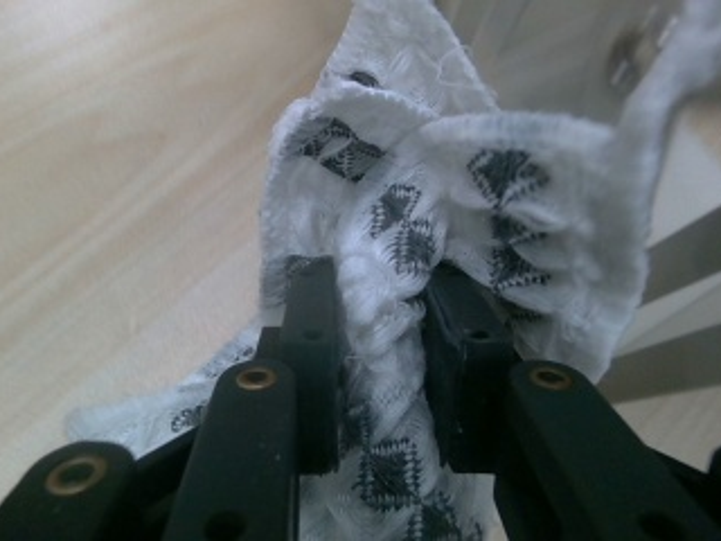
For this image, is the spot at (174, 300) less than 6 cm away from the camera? No.
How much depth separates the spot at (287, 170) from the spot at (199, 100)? Approx. 6.7 cm.
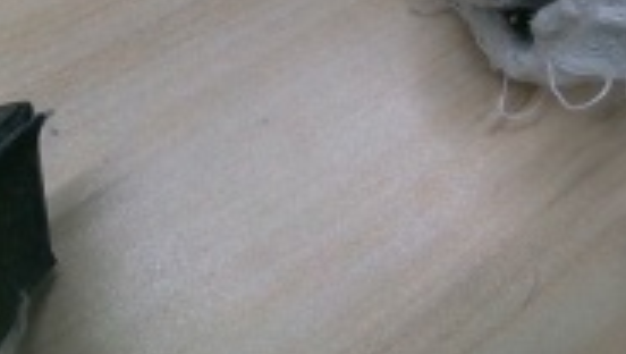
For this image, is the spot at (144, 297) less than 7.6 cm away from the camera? No.
